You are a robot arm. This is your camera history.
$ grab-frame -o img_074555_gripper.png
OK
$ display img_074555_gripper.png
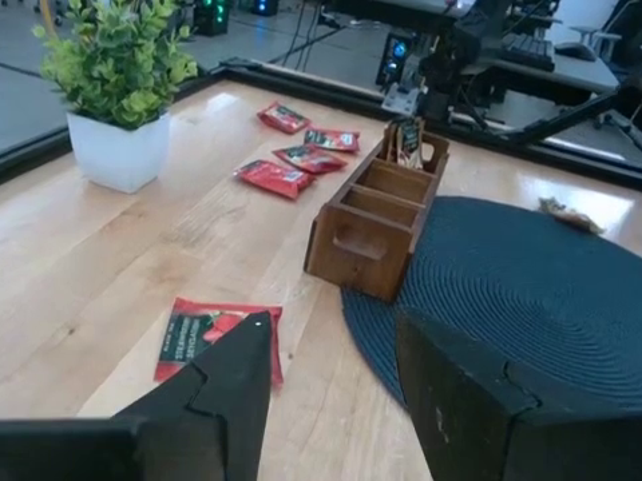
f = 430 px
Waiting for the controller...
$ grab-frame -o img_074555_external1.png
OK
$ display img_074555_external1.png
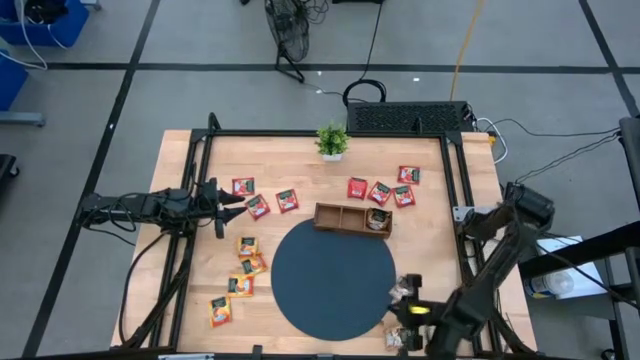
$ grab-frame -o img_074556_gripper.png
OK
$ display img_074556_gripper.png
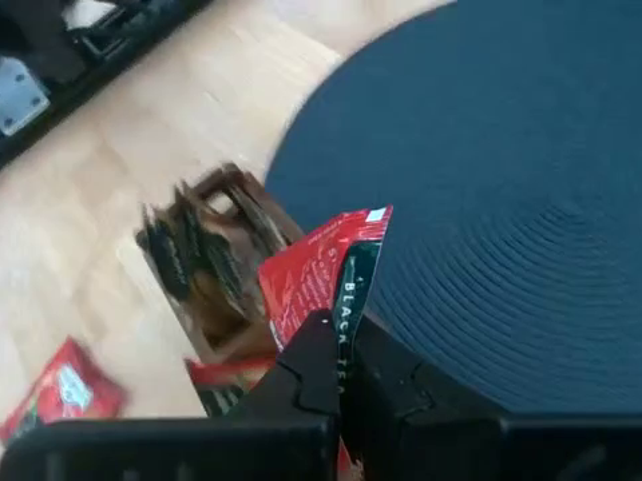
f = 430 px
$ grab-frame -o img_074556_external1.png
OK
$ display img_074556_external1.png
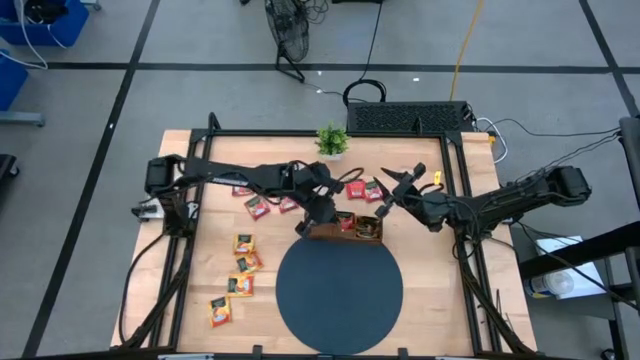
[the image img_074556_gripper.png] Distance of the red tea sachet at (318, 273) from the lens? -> 110 mm.
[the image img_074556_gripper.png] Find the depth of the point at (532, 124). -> It's about 273 mm away.
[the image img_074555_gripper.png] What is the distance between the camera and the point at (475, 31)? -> Close to 636 mm.
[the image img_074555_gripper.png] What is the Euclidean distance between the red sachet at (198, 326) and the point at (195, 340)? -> About 12 mm apart.
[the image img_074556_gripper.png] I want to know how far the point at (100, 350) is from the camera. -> Somewhere near 269 mm.
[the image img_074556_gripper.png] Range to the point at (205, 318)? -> Around 203 mm.
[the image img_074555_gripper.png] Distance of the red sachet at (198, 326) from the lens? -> 284 mm.
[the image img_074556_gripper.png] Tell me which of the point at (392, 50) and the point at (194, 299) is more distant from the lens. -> The point at (392, 50) is farther.
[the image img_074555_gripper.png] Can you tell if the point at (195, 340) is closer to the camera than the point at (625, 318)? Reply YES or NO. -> YES.
